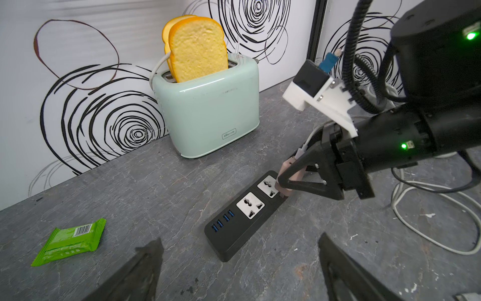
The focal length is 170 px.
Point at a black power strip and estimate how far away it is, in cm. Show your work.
Pixel: (241, 217)
Edge pixels: (232, 200), (259, 227)
Size in the image = √((259 − 232)² + (227 − 200)²) = 38 px
Actual size ≈ 5.6 cm
Depth = focal length × actual size ÷ size in the image = 170 × 5.6 ÷ 38 = 25.1 cm
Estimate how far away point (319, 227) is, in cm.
26.8
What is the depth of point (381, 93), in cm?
17.3
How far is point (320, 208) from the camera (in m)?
0.290
